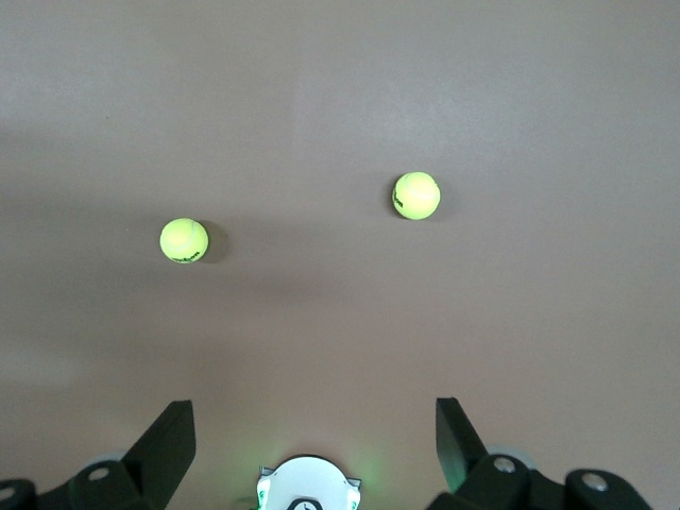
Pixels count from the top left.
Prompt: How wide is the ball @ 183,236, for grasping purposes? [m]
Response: 0.067 metres

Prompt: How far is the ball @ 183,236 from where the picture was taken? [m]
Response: 0.593 metres

